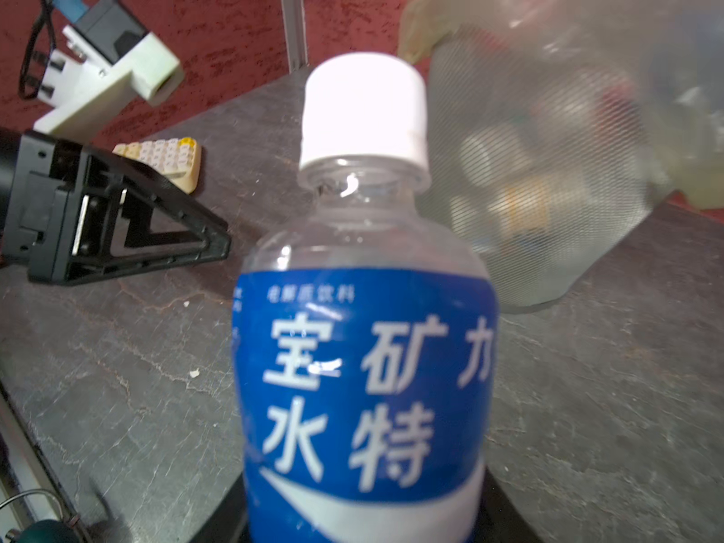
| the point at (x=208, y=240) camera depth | 19 centimetres |
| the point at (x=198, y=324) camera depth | 32 centimetres |
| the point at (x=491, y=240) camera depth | 27 centimetres |
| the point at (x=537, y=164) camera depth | 21 centimetres |
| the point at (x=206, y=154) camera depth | 50 centimetres |
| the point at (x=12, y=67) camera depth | 41 centimetres |
